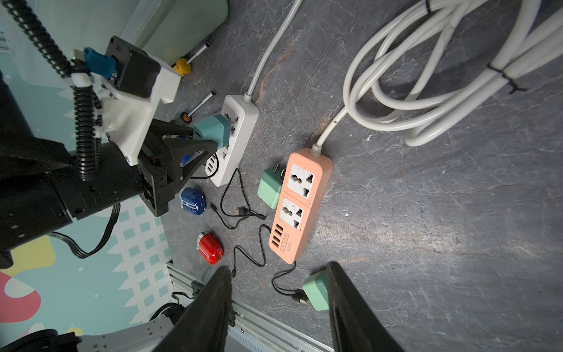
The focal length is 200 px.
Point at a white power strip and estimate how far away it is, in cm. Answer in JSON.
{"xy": [241, 111], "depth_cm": 29.7}
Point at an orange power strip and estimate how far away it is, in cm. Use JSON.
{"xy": [308, 170], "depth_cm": 24.2}
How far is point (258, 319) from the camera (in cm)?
44.1
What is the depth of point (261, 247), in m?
0.375
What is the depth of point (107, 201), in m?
0.190
